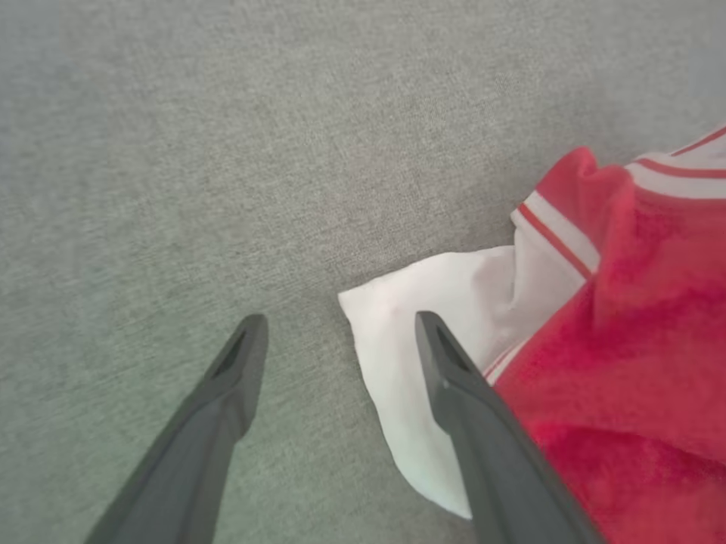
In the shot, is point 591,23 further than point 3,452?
Yes

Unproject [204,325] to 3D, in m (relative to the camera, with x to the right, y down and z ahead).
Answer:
(-0.055, 0.019, 0.128)

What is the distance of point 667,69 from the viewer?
204 mm

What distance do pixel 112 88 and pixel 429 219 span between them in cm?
13.3

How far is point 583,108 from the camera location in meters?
0.18

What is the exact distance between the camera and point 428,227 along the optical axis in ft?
0.50

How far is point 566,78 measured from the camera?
0.18 meters

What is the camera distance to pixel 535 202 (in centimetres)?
15.1

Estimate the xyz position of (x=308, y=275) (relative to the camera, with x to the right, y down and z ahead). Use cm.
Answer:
(-2.1, 0.1, 13.9)

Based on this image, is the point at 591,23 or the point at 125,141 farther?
the point at 591,23

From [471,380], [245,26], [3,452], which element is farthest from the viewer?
[245,26]

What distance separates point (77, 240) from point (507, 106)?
18.5 centimetres

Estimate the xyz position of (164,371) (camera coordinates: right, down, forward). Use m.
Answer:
(-0.067, 0.034, 0.123)

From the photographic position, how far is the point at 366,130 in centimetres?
15.4

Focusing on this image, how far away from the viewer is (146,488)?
0.06 m

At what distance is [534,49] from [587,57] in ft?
0.11

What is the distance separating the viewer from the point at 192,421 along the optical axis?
67mm

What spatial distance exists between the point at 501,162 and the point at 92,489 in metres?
0.20

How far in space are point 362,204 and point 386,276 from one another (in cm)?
3.0

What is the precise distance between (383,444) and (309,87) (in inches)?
5.68

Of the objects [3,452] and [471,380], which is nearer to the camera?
[471,380]

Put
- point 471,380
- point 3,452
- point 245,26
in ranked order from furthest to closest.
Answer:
point 245,26
point 3,452
point 471,380

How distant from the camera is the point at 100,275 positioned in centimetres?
12.2
